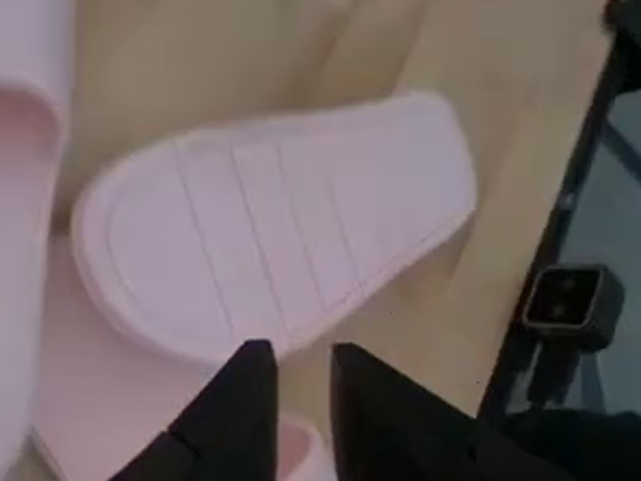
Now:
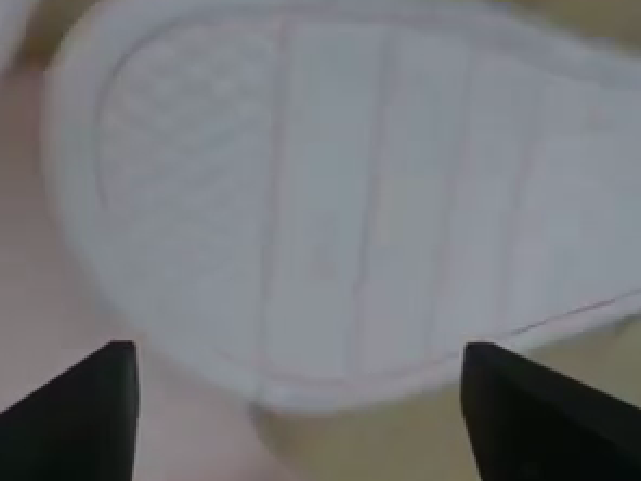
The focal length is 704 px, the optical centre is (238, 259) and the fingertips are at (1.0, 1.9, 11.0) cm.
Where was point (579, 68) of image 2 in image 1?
[340, 126]
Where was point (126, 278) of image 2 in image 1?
[160, 329]
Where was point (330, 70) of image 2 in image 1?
[209, 179]
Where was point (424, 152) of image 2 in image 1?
[274, 198]
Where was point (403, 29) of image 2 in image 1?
[240, 148]
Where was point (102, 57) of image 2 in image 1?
[101, 220]
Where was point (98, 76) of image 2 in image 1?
[102, 230]
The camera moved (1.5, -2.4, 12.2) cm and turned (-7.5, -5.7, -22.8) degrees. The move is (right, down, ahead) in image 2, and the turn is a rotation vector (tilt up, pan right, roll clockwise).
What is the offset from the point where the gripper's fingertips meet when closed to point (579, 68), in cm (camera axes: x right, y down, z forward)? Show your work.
Match in image 1: (340, 126)
Lens distortion: small
Without the rotation = (340, 126) rotated by (7.5, 5.7, 22.8) degrees = (480, 93)
Parallax in x = 480 − 579 = -99 px
Pixels from centre = 480 − 238 = 242 px
Depth = (focal length × move right − pixels from centre × move ahead) ÷ parallax = (704 × 1.5 − 242 × 12.2) ÷ (-99) = (1056 − 2952.4) ÷ (-99) = -1896.4 ÷ (-99) = 19.2 cm
Right of the camera = (x − centre x) × depth ÷ focal length = (579 − 238) × 19.2 ÷ 704 = 9.3 cm
Down from the camera = (y − centre y) × depth ÷ focal length = (68 − 259) × 19.2 ÷ 704 = -5.2 cm
From the fingertips = (right, down, depth) − fingertips = (9.3, -5.2, 19.2) − (1.0, 1.9, 11.0) = (8.3, -7.1, 8.2) cm
Would closing now pinch that exact spot? no
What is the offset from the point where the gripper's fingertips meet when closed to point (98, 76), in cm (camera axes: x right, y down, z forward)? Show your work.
Match in image 1: (102, 230)
Lens distortion: small
Without the rotation = (102, 230) rotated by (7.5, 5.7, 22.8) degrees = (210, 103)
Parallax in x = 210 − 98 = 112 px
Pixels from centre = 210 − 238 = -28 px
Depth = (focal length × move right − pixels from centre × move ahead) ÷ parallax = (704 × 1.5 − (-28) × 12.2) ÷ 112 = (1056 − (-341.6)) ÷ 112 = 1397.6 ÷ 112 = 12.5 cm
Right of the camera = (x − centre x) × depth ÷ focal length = (98 − 238) × 12.5 ÷ 704 = -2.5 cm
Down from the camera = (y − centre y) × depth ÷ focal length = (76 − 259) × 12.5 ÷ 704 = -3.2 cm
From the fingertips = (right, down, depth) − fingertips = (-2.5, -3.2, 12.5) − (1.0, 1.9, 11.0) = (-3.5, -5.1, 1.5) cm
Would closing now pinch that exact spot? no
